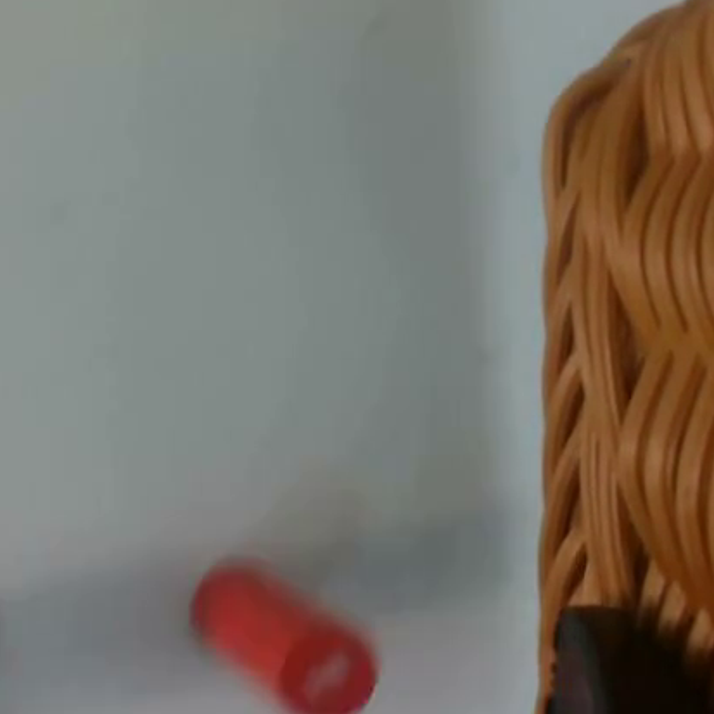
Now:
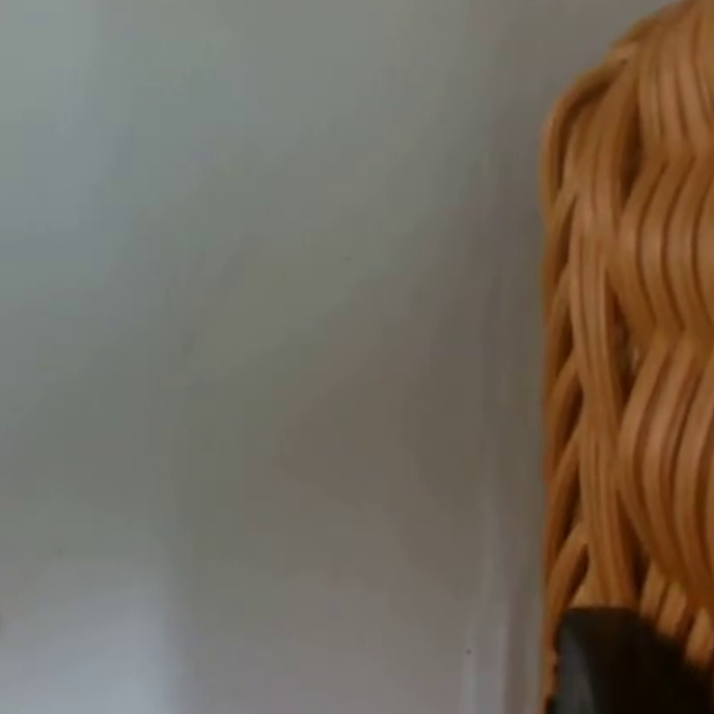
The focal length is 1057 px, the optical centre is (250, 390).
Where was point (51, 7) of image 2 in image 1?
out of view
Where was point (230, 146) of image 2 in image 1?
out of view
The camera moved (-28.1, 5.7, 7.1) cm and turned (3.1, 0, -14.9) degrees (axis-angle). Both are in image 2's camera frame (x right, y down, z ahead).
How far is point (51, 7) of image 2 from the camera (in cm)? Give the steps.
In image 1: out of view, so can't triangulate
Estimated depth ≈ 13.1 cm
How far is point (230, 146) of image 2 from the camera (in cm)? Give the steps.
In image 1: out of view, so can't triangulate
Estimated depth ≈ 14.1 cm
